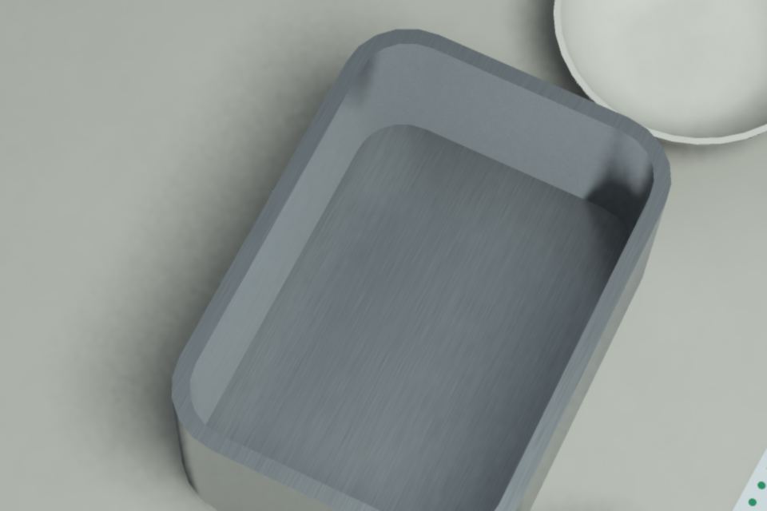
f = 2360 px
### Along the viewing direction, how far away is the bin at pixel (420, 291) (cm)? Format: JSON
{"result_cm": 104.5}

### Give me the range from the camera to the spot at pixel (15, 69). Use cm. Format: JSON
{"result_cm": 108.9}

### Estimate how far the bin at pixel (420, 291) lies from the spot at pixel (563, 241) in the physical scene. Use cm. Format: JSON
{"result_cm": 6.9}

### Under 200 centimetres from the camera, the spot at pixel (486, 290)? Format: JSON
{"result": true}

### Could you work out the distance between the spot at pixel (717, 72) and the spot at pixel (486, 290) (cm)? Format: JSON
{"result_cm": 15.5}

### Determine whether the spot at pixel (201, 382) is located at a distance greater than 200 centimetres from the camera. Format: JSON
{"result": false}

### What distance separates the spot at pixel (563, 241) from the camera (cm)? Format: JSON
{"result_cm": 105.7}

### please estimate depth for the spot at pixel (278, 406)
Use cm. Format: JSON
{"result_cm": 102.2}

